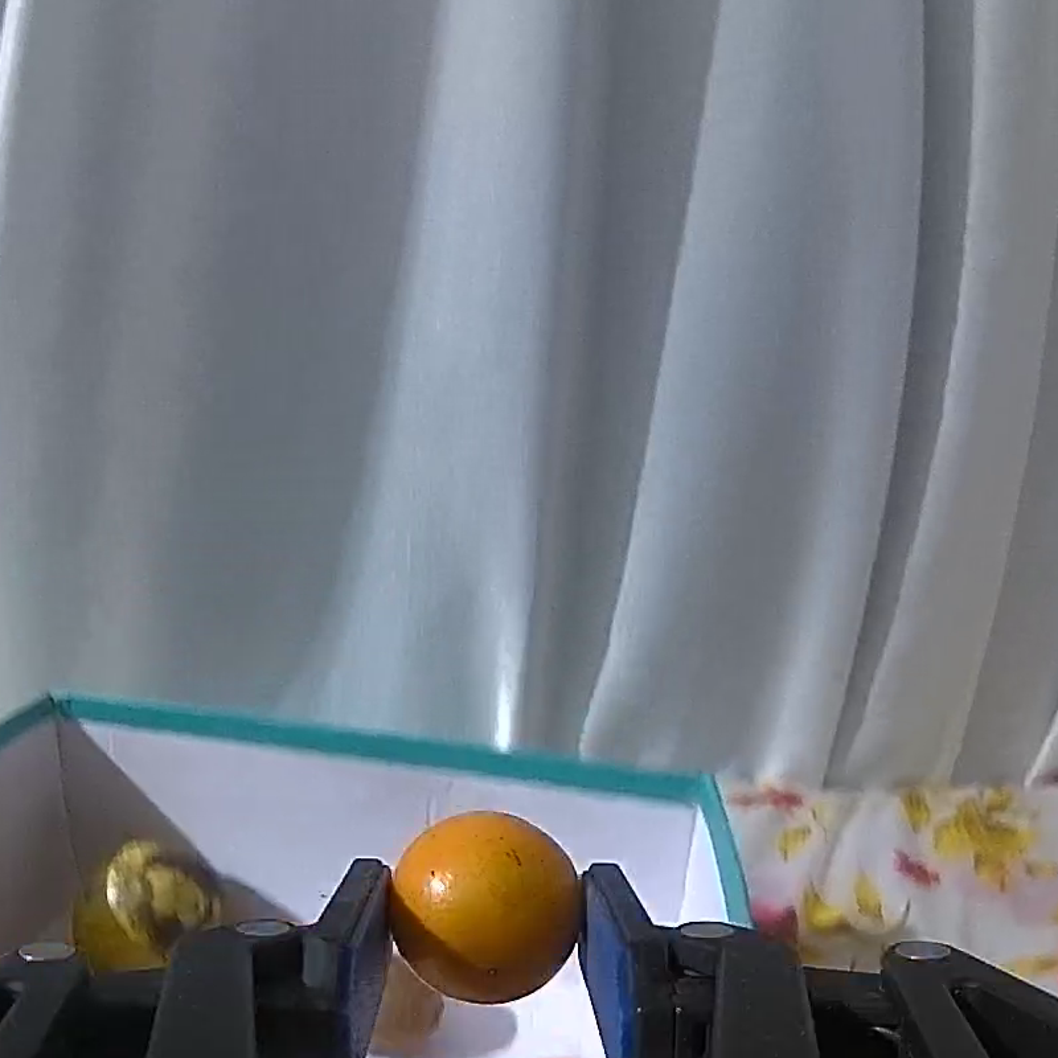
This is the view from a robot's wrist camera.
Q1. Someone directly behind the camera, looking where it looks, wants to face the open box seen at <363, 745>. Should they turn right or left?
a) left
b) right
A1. a

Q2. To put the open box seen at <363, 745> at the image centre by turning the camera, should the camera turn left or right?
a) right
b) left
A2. b

